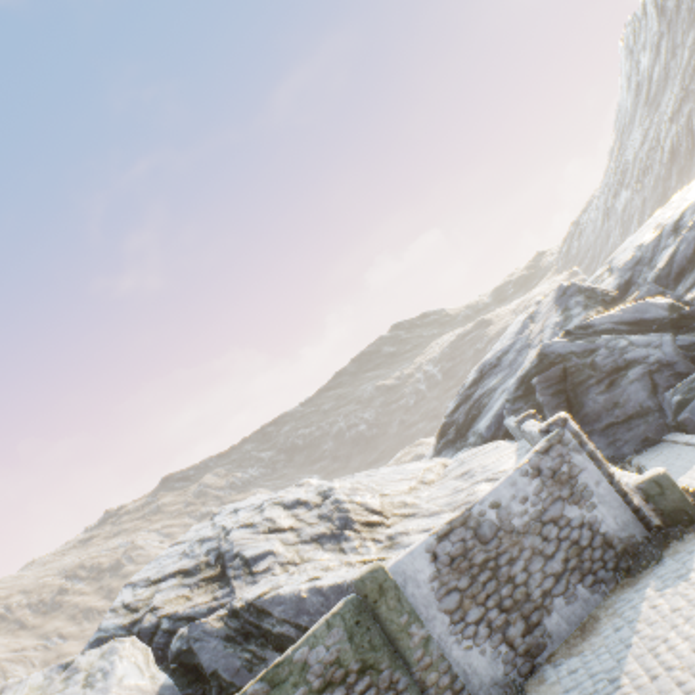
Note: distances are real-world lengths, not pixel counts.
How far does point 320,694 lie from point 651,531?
7.97 m

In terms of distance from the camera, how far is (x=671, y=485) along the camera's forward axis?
13.7 m

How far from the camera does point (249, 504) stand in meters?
24.7

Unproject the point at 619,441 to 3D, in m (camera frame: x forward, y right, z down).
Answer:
(22.51, 9.32, 3.29)

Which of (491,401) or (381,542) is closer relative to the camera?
(381,542)

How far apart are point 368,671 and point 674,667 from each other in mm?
4652

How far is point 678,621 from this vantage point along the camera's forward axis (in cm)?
1046

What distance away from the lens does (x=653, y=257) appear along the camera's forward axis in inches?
1293

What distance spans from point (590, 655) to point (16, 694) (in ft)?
40.0

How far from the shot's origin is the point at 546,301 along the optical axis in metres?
33.3

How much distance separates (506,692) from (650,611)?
9.40 ft

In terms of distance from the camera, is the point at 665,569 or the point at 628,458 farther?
the point at 628,458

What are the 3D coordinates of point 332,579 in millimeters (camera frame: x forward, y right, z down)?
(13809, -421, 5205)

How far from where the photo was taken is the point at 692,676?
29.3 feet

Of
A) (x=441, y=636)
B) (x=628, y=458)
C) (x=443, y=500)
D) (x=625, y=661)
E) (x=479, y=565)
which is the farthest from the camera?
(x=628, y=458)

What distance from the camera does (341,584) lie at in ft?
43.8

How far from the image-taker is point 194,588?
60.6 ft

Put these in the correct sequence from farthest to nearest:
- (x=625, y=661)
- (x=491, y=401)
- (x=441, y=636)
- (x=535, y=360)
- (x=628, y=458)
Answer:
1. (x=491, y=401)
2. (x=535, y=360)
3. (x=628, y=458)
4. (x=441, y=636)
5. (x=625, y=661)

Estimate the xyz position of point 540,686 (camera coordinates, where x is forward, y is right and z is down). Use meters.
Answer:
(11.15, 3.29, 5.93)

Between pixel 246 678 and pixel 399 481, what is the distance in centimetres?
1517

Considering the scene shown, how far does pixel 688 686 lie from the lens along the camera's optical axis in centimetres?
880

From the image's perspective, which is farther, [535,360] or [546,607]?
[535,360]

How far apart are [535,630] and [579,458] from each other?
153 inches
